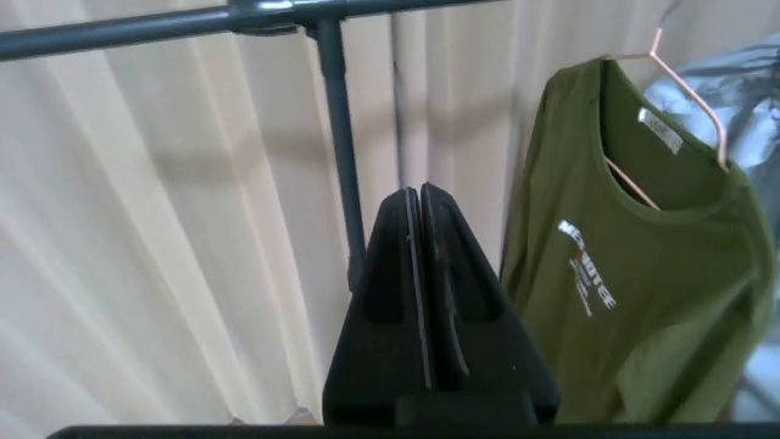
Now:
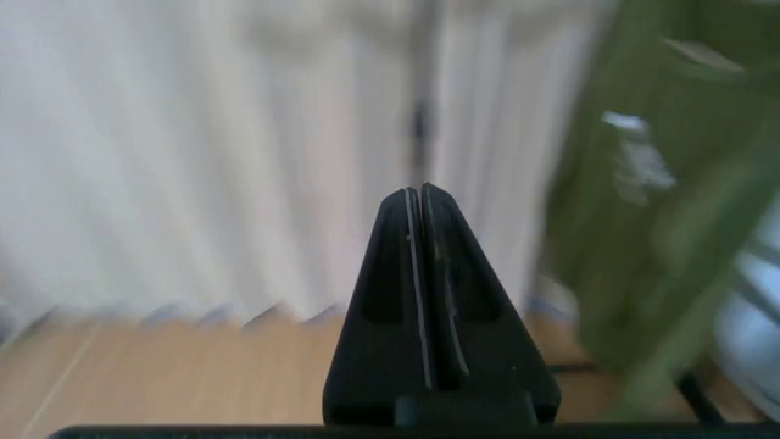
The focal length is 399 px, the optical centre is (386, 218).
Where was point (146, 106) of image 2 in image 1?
[51, 256]
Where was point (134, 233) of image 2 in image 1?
[54, 379]
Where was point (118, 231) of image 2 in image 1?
[34, 380]
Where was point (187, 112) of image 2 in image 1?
[102, 253]
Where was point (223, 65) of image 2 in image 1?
[138, 202]
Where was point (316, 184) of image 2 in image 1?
[260, 299]
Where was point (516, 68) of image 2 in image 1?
[452, 165]
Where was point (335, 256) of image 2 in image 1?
[292, 363]
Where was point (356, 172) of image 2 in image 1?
[302, 286]
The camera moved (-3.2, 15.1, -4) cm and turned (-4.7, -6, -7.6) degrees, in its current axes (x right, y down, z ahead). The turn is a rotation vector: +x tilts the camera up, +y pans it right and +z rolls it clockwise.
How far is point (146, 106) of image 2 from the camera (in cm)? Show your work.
In image 1: (51, 256)
Lens distortion: small
Without the rotation = (51, 256) rotated by (4.7, 6, 7.6) degrees = (117, 183)
Disparity in y = 183 - 106 = 77 px
Pixels from centre = 183 - 218 = -35 px
Depth = (focal length * move down - pixels from centre * move ahead) / disparity = (399 * 15.1 - (-35) * (-4)) / 77 = (6024.9 - 140) / 77 = 5884.9 / 77 = 76.4 cm
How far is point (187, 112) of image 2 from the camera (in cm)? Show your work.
In image 1: (102, 253)
Lens distortion: small
Without the rotation = (102, 253) rotated by (4.7, 6, 7.6) degrees = (161, 186)
Disparity in y = 186 - 112 = 74 px
Pixels from centre = 186 - 218 = -32 px
Depth = (focal length * move down - pixels from centre * move ahead) / disparity = (399 * 15.1 - (-32) * (-4)) / 74 = (6024.9 - 128) / 74 = 5896.9 / 74 = 79.7 cm
